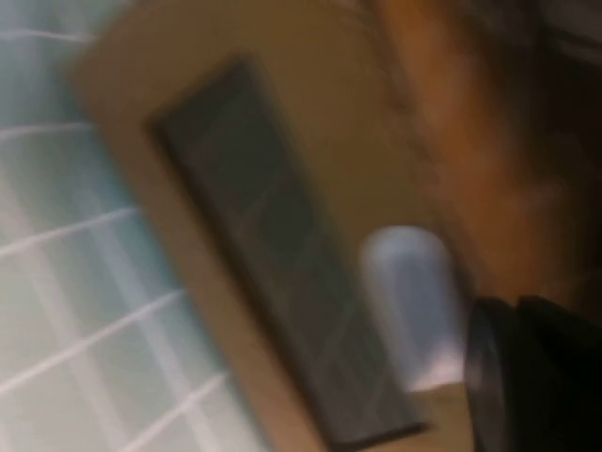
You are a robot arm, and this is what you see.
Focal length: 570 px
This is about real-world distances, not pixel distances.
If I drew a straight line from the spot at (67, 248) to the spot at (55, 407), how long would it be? 7.3 cm
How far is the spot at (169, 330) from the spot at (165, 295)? 1.9 cm
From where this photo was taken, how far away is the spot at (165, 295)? 30.2 cm
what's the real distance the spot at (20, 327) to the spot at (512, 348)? 21.4 cm
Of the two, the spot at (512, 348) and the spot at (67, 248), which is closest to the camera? The spot at (512, 348)
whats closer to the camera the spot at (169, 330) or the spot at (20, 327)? The spot at (20, 327)
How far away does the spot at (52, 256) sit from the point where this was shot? 26.2 cm
